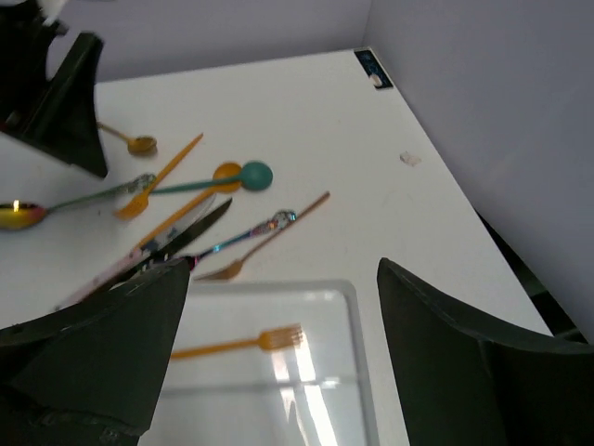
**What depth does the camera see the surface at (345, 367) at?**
389 millimetres

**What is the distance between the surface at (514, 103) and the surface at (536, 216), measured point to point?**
143 millimetres

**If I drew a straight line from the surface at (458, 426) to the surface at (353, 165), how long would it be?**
478 millimetres

